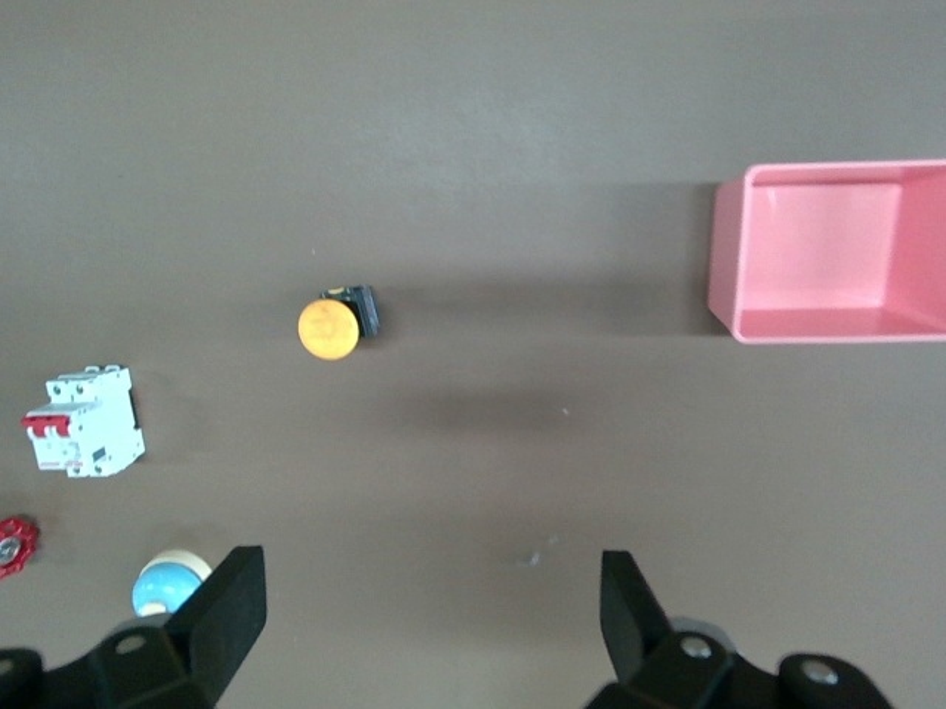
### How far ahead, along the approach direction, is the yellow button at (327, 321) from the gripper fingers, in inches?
That'd be 8.1 inches.

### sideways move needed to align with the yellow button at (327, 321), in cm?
8.1 centimetres to the left.

